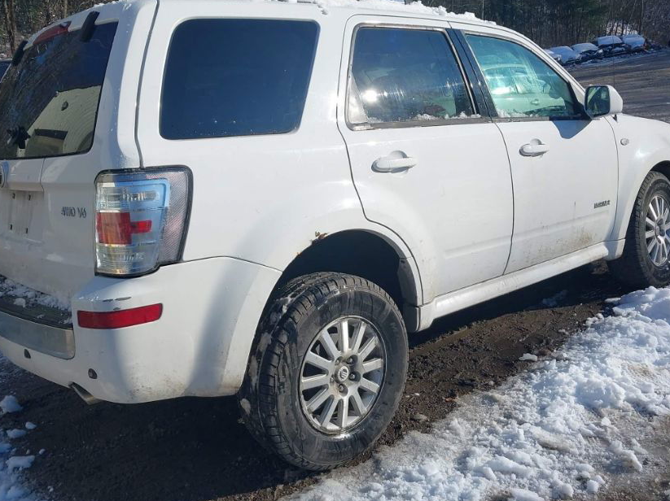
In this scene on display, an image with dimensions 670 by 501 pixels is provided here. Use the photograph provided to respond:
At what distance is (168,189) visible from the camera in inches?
93.0

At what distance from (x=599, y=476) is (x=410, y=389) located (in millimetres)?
1092

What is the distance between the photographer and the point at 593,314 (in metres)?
4.43

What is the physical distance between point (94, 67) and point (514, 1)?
51.4 m

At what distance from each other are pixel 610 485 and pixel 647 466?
0.74 feet

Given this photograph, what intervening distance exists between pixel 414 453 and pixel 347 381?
1.53 ft

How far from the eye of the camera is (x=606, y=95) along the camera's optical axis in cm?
415

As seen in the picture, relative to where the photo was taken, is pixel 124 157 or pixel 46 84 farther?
pixel 46 84

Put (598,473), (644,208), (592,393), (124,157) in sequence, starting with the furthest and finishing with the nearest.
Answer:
(644,208)
(592,393)
(598,473)
(124,157)

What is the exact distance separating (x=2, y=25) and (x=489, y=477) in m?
19.5

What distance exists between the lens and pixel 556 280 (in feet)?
17.0

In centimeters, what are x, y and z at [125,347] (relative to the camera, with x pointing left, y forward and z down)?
(75, 232, 35)

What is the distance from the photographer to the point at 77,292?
240 cm

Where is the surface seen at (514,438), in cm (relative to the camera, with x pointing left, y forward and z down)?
(-82, 300, 86)

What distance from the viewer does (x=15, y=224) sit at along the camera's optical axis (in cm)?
284

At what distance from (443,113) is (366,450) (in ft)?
5.73

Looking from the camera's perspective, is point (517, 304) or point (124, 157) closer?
point (124, 157)

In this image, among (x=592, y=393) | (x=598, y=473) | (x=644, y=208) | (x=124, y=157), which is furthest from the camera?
(x=644, y=208)

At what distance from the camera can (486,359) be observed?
3.90 metres

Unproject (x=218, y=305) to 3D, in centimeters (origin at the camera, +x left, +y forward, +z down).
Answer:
(45, 248, 21)

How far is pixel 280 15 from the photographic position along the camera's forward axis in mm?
2866

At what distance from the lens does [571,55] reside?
38.7m
